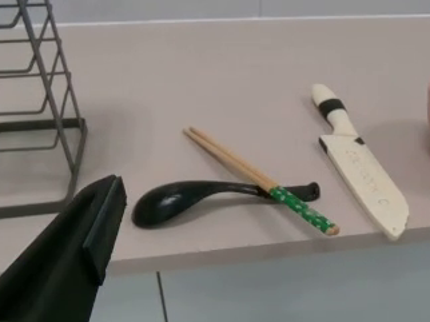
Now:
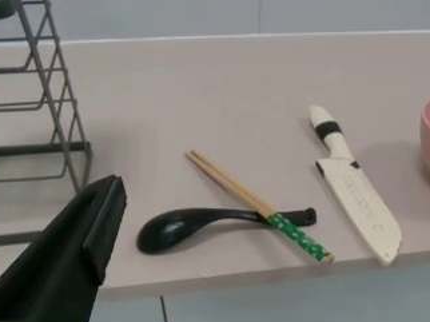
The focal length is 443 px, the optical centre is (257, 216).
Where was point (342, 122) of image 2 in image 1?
[345, 99]
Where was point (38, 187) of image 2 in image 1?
[30, 162]
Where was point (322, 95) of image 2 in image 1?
[324, 75]
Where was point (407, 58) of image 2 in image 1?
[412, 40]
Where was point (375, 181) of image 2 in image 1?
[381, 156]
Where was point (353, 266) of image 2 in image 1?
[359, 241]
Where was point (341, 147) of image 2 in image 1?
[344, 124]
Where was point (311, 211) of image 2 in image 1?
[315, 186]
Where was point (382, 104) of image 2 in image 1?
[386, 84]
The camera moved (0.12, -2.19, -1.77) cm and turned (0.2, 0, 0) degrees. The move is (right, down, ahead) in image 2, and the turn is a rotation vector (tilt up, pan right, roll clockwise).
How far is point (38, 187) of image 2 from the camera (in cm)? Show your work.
Match in image 1: (30, 162)
Lens distortion: small
Without the rotation = (30, 162) rotated by (-0.2, 0, 0) degrees = (30, 164)
Shift in y = 164 - 187 = -23 px
Pixels from centre = 164 - 216 = -52 px
Depth = (focal length × move down - pixels from centre × move ahead) / shift = (443 × (-2.19) - (-52) × (-1.77)) / (-23) = (-970.17 - 92.04) / (-23) = -1062.21 / (-23) = 46.2 cm
